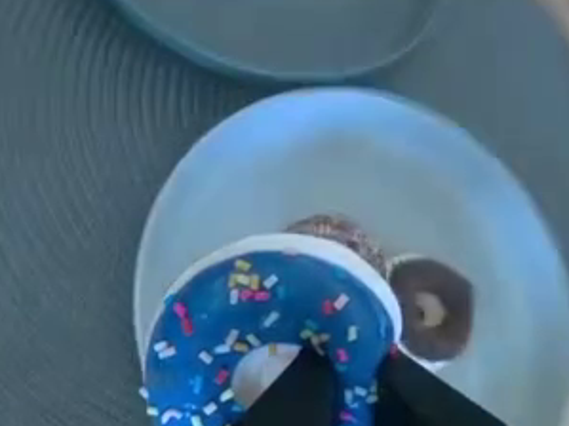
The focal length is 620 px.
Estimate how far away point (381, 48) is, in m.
0.300
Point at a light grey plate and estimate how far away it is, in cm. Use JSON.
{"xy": [341, 151], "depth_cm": 28.6}
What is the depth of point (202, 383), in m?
0.106
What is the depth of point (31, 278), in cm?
23.0
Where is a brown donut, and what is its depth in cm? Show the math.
Position in the image: (432, 290)
Edges: (431, 259), (431, 360)
Apparent size = 360 − 259 = 101 px
True size ≈ 4.3 cm
Depth = focal length × true size ÷ apparent size = 620 × 4.3 ÷ 101 = 26.4 cm
